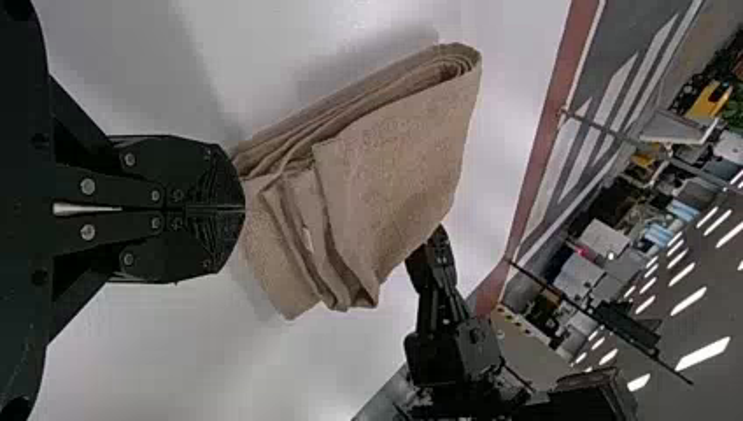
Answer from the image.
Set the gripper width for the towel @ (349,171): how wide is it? About 194 mm.
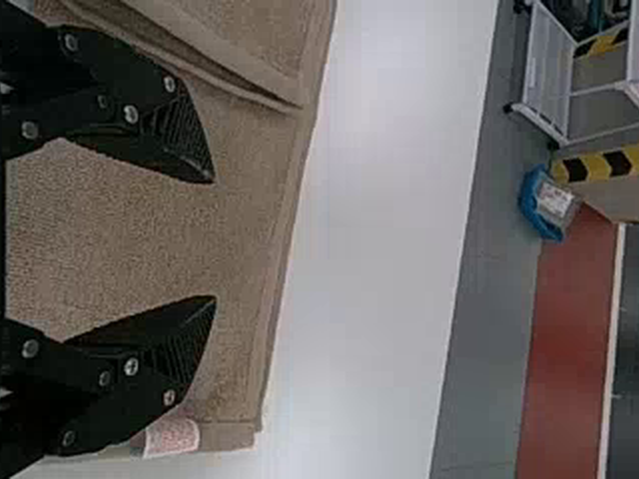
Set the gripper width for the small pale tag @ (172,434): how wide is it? About 17 mm.
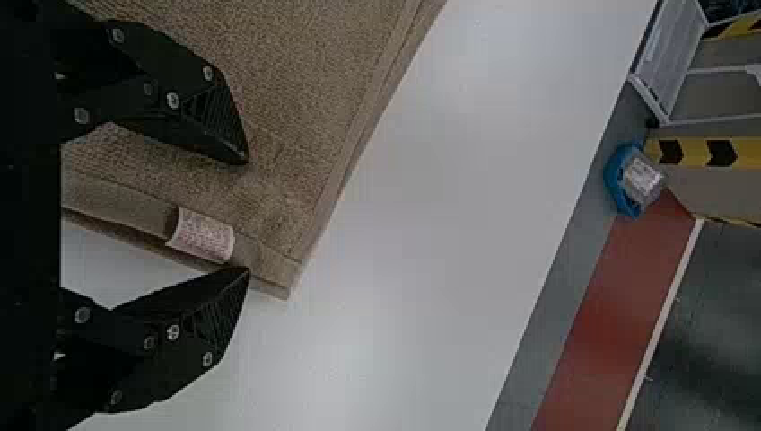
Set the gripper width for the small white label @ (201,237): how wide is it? About 25 mm.
